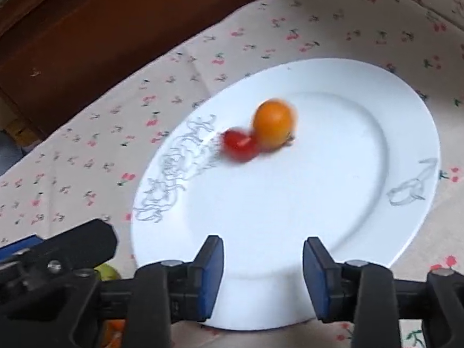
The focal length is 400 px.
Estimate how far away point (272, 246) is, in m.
0.22
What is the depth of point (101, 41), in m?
0.43
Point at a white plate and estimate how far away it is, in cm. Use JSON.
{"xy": [358, 175], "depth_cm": 22.3}
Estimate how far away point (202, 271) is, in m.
0.11
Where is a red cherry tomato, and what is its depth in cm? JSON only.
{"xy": [239, 146], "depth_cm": 26.5}
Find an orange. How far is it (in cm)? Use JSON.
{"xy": [275, 115], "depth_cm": 24.8}
